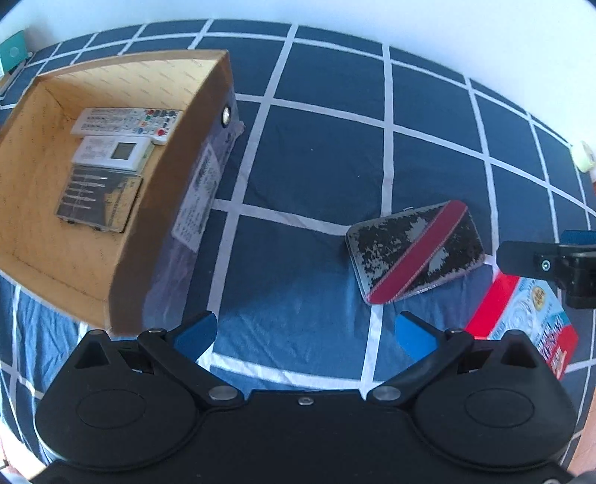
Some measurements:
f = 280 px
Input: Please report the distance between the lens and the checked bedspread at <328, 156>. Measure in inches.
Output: approx. 11.5 in
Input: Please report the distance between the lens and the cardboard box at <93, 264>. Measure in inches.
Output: approx. 9.3 in
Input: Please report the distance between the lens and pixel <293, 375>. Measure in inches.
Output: approx. 9.2 in
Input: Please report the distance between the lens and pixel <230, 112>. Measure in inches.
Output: approx. 9.5 in
